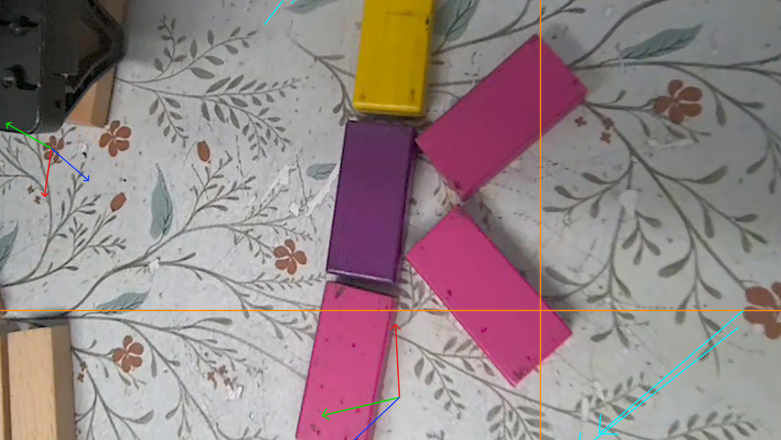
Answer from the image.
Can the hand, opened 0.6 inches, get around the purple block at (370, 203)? No
